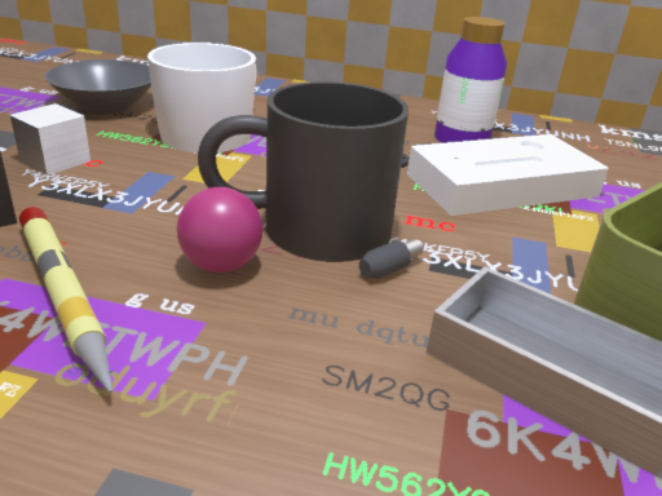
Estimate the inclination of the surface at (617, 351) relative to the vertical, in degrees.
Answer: 0°.
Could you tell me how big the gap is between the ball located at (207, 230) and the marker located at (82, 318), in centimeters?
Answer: 4.9 centimetres.
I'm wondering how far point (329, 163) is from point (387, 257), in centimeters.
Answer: 5.7 centimetres.
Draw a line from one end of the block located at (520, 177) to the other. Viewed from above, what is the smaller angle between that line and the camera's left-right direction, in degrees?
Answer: 21°.
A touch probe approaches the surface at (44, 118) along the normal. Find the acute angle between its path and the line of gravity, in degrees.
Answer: 0°.
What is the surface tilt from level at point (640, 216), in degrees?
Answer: 90°.
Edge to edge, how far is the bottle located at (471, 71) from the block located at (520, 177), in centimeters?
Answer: 3.1 centimetres.
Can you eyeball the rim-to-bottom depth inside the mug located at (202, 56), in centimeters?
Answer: 5.5 centimetres.
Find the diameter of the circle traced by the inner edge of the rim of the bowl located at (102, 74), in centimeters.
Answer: 8.3 centimetres.
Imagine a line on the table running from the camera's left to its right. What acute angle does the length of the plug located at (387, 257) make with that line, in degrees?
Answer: 39°.
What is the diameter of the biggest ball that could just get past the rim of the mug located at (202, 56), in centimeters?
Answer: 7.0 centimetres.
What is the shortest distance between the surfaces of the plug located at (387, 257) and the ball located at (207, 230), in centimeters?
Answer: 5.1 centimetres.
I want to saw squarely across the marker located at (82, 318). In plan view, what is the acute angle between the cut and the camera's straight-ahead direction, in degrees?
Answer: 57°.
